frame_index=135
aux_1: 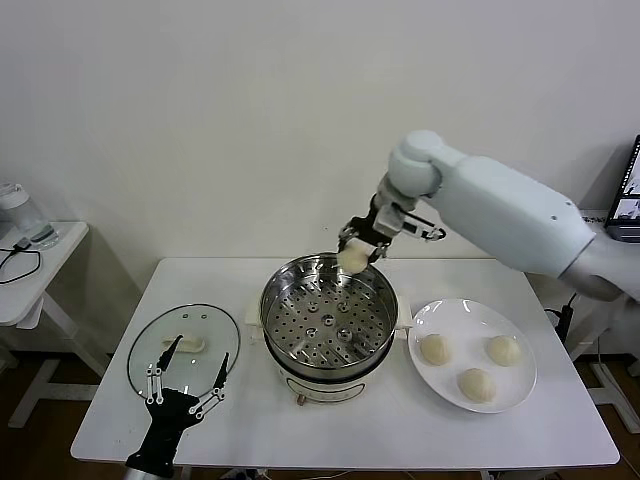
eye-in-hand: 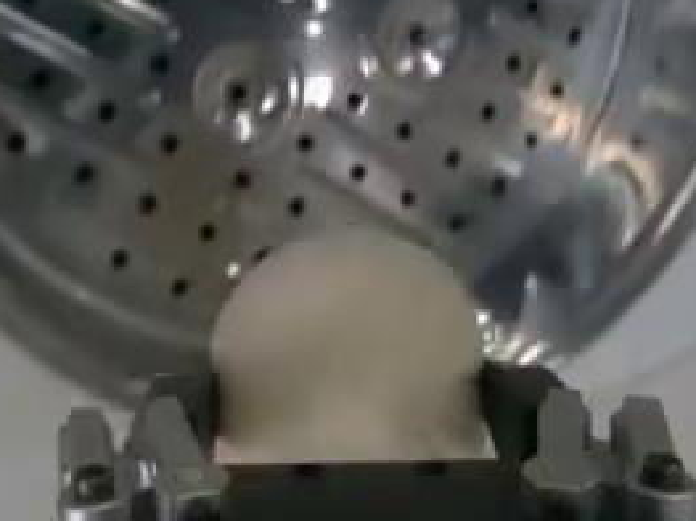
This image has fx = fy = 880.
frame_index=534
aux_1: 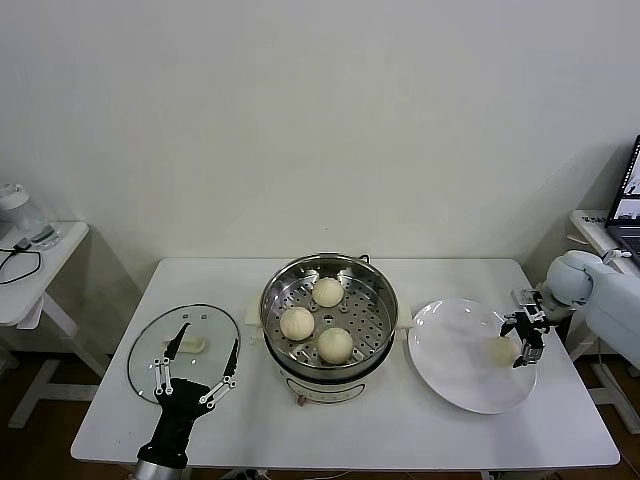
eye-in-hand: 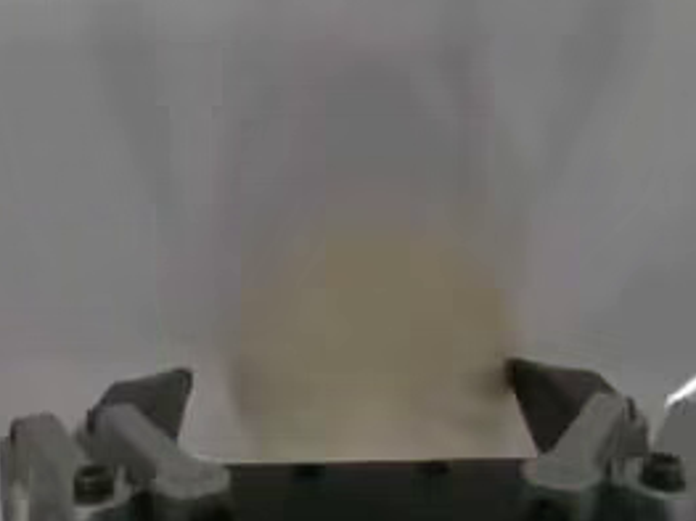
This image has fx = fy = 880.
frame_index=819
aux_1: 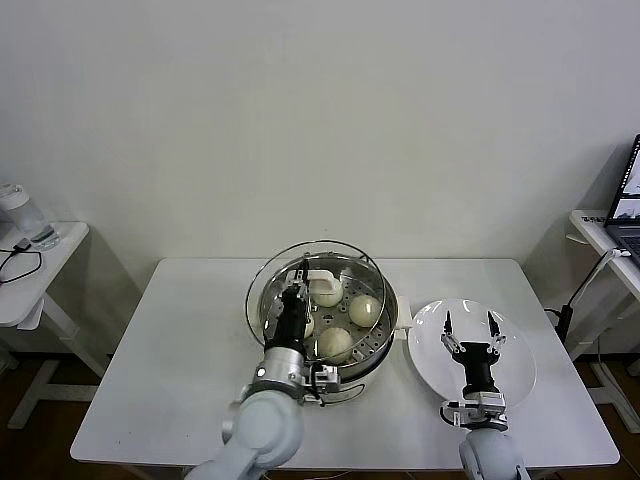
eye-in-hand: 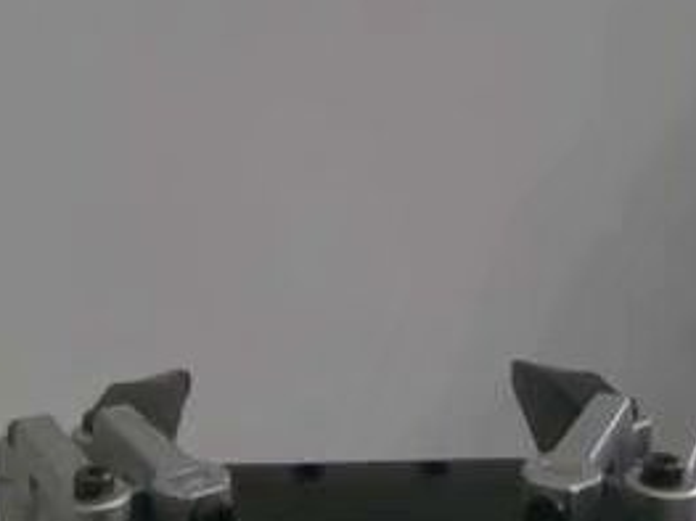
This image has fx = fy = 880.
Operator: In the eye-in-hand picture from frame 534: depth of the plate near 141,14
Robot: Roughly 244 millimeters.
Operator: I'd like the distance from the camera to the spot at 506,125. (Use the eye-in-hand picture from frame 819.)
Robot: Approximately 610 millimeters.
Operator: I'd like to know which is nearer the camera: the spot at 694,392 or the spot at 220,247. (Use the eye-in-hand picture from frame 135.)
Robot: Looks like the spot at 220,247.
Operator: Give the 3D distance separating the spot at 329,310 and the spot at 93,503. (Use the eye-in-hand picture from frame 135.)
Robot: roughly 85 millimeters
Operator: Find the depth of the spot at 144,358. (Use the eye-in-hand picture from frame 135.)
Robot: About 278 millimeters.
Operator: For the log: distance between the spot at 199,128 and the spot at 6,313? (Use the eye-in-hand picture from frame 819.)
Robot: Approximately 164 millimeters.
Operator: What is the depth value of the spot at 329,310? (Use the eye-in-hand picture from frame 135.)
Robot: 217 millimeters.
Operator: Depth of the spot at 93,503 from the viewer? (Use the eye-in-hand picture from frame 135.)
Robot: I'd estimate 146 millimeters.
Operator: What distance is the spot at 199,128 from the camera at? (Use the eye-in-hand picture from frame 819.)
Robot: About 552 millimeters.
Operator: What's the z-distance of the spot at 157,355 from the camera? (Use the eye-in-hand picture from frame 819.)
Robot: Looks like 557 millimeters.
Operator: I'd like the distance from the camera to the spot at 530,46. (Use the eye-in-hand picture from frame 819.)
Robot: Estimated at 610 millimeters.
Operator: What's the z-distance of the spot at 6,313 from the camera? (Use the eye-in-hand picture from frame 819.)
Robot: Somewhere near 532 millimeters.
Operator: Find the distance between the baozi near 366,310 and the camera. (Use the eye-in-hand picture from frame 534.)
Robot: It's 258 millimeters away.
